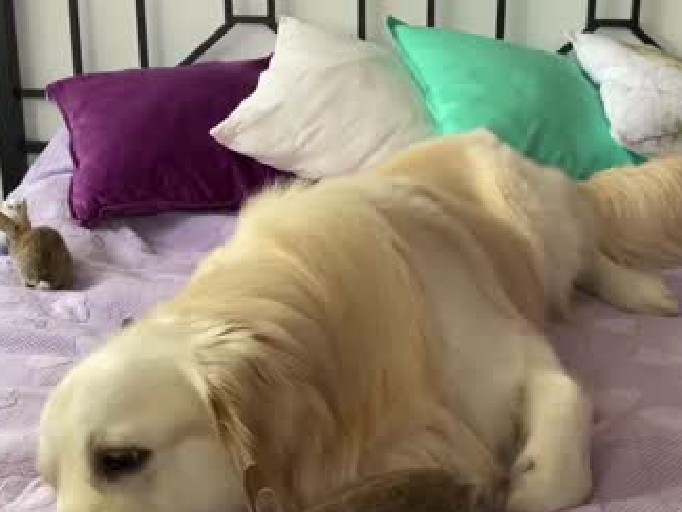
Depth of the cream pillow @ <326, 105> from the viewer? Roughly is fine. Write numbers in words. two hundred sixty-nine centimetres
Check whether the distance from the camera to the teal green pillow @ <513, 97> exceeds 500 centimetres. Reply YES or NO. NO
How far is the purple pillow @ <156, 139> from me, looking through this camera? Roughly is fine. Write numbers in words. two hundred sixty-seven centimetres
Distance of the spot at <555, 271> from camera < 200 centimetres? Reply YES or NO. NO
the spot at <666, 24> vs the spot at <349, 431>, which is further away the spot at <666, 24>
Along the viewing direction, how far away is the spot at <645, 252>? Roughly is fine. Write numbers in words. two hundred fifty-nine centimetres
